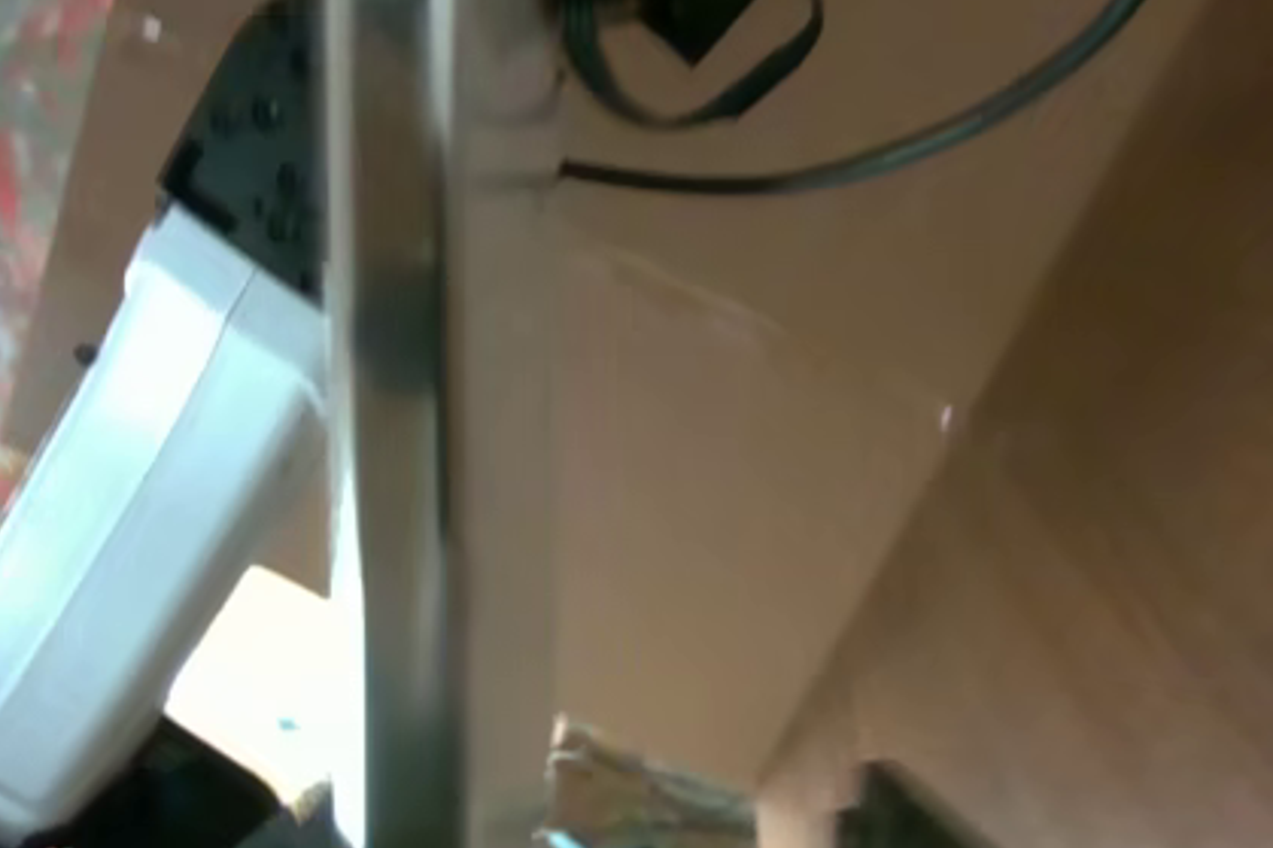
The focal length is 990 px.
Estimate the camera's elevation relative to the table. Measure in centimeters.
approximately 27.2 cm
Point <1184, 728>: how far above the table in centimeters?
approximately 0.0 cm
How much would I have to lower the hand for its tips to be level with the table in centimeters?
approximately 25.3 cm
